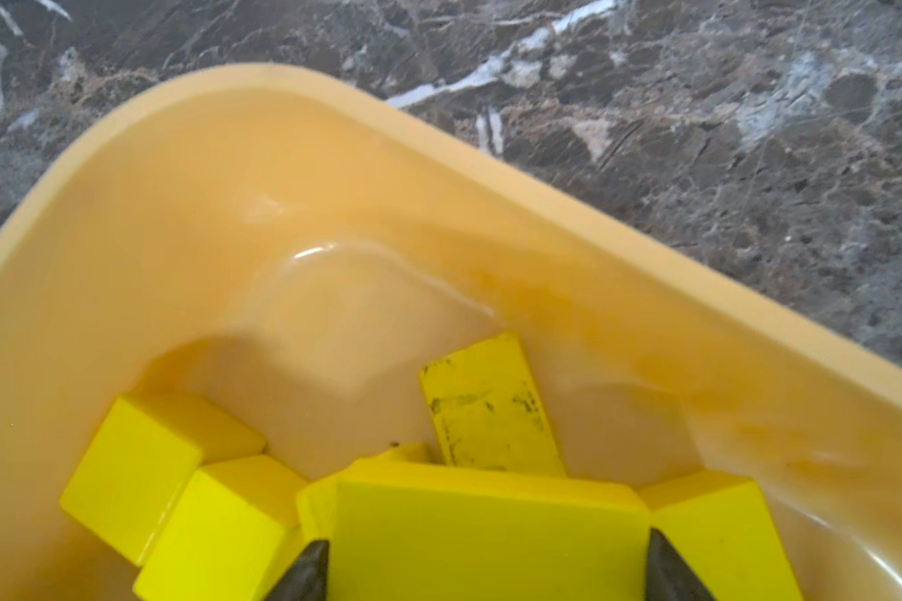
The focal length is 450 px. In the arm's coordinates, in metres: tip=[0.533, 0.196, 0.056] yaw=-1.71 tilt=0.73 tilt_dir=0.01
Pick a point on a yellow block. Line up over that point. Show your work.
Yellow block: at (487, 591)
Where the gripper would land: (485, 557)
Error right in the picture ≈ 0.001 m
Error up in the picture ≈ -0.003 m
Picture right, in the arm's axes = (cos(yaw), sin(yaw)) = (cos(-1.71), sin(-1.71)) = (-0.139, -0.990)
Picture up, in the arm's axes = (-sin(yaw), cos(yaw)) = (0.990, -0.139)
Move = error right × picture right + error up × picture up = 0.001 × (-0.139, -0.990) + (-0.003) × (0.990, -0.139) = (-0.003, -0.001) m
Goal = tip + move = (0.533, 0.196) + (-0.003, -0.001) = (0.530, 0.195) m
Distance to move = √((-0.003)² + (-0.001)²) = 0.003 m
Lined up before the move (within 0.02 m)? 0.003 < 0.02, so yes
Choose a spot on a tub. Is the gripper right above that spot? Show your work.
Tub: at (189, 181)
Where the gripper would land: (485, 557)
Error right in the picture ≈ -0.071 m
Error up in the picture ≈ 0.078 m
Picture right, in the arm's axes = (cos(yaw), sin(yaw)) = (cos(-1.71), sin(-1.71)) = (-0.139, -0.990)
Picture up, in the arm's axes = (-sin(yaw), cos(yaw)) = (0.990, -0.139)
Move = error right × picture right + error up × picture up = -0.071 × (-0.139, -0.990) + 0.078 × (0.990, -0.139) = (0.087, 0.059) m
Goal = tip + move = (0.533, 0.196) + (0.087, 0.059) = (0.620, 0.255) m
Distance to move = √(0.087² + 0.059²) = 0.105 m
Lined up (within 0.02 m)? 0.105 ≥ 0.02, so no
